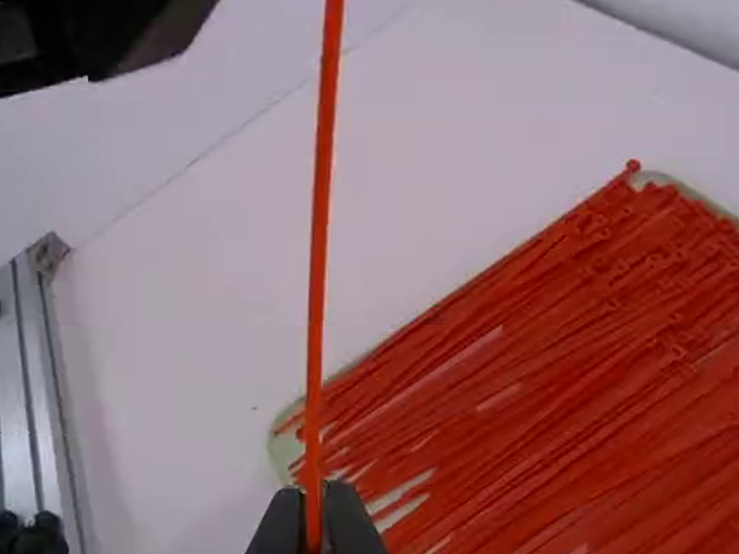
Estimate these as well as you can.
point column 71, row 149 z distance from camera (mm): 747
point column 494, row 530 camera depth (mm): 430
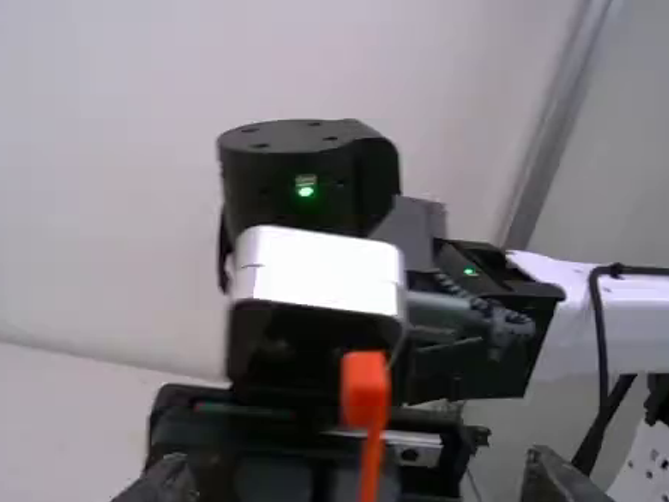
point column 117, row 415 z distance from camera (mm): 854
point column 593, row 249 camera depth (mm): 950
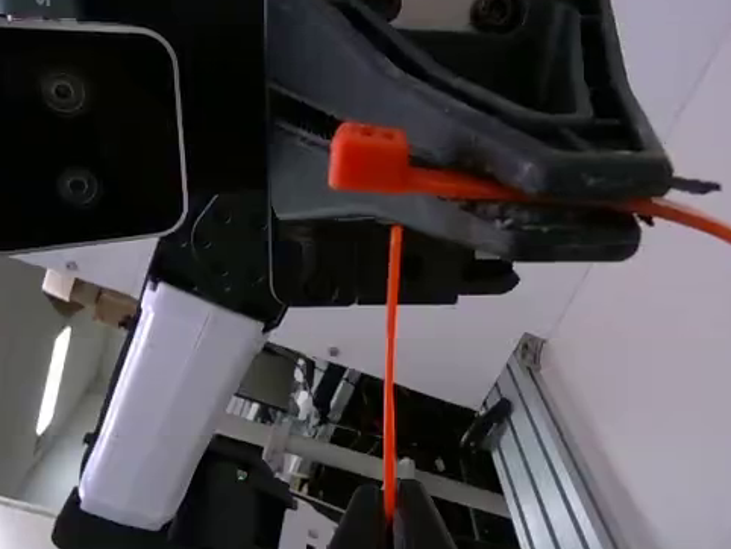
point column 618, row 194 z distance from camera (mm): 58
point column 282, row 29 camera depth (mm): 110
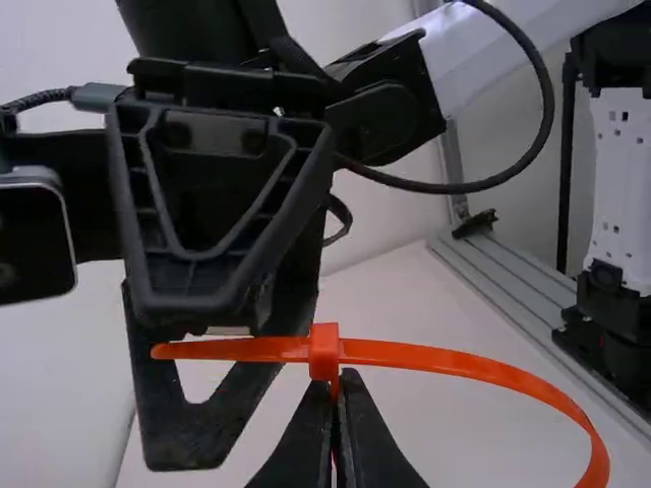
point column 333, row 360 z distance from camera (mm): 81
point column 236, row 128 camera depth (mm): 120
